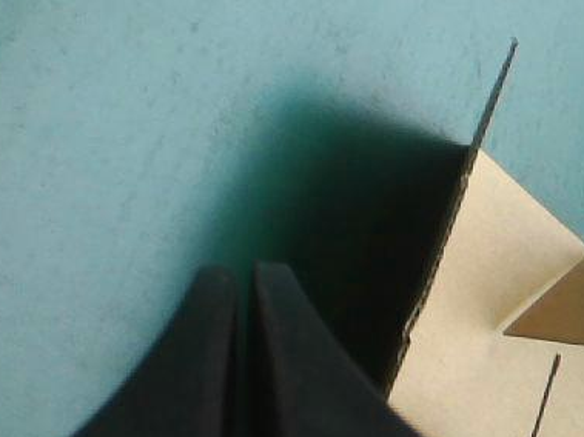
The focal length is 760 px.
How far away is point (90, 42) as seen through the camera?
26.7 centimetres

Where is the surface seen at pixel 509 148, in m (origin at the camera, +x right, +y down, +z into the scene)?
(0.115, -0.038, 0.413)

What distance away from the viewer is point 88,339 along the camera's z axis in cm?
26.9

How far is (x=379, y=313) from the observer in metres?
0.354

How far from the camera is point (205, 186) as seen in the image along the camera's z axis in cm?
29.8

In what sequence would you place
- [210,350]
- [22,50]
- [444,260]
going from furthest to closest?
[444,260] > [22,50] > [210,350]

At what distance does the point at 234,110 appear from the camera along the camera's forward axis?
30.6 cm

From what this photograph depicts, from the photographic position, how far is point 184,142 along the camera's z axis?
292 millimetres

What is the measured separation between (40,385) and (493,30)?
0.944 ft

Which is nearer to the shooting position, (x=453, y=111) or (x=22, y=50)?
(x=22, y=50)

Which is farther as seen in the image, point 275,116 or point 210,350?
point 275,116

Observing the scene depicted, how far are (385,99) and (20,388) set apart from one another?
20.2 centimetres

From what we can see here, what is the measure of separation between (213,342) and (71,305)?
0.185 metres

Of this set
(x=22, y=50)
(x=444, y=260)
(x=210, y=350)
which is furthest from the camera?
(x=444, y=260)

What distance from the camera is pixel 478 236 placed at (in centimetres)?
39.6

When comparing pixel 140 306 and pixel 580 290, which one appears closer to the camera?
pixel 140 306

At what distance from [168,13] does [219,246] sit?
94mm

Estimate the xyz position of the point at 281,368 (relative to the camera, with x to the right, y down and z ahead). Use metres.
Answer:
(-0.001, 0.017, 0.089)

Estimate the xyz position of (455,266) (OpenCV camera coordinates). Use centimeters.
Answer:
(7.9, 2.3, 38.5)

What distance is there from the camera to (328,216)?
1.103 feet

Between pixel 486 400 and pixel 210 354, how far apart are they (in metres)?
0.331

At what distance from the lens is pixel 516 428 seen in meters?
0.410
